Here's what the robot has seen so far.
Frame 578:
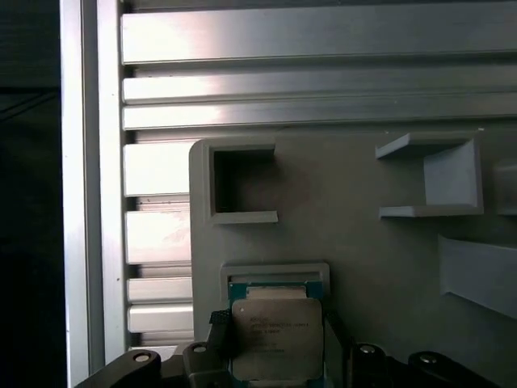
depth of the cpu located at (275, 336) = 14.9cm.
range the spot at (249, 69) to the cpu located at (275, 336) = 14.9cm.
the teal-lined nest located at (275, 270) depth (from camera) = 16.9cm.
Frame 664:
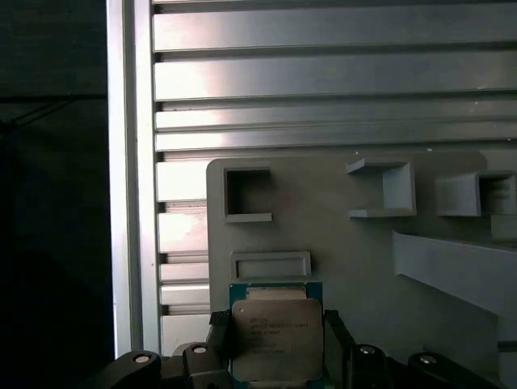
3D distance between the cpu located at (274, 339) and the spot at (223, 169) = 10.7cm.
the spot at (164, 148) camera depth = 25.4cm.
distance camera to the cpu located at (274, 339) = 14.9cm.
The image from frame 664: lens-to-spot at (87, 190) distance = 108.8cm.
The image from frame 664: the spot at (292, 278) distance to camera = 23.5cm.
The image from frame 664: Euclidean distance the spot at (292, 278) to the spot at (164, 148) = 14.1cm.
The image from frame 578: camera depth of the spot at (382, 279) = 18.1cm.
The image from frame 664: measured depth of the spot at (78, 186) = 108.8cm.
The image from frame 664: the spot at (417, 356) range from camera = 10.8cm.
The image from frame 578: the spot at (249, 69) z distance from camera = 19.3cm.
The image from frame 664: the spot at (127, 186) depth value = 25.2cm.
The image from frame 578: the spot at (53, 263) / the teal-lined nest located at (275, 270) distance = 109.6cm.
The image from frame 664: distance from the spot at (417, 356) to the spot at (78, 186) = 118.7cm.
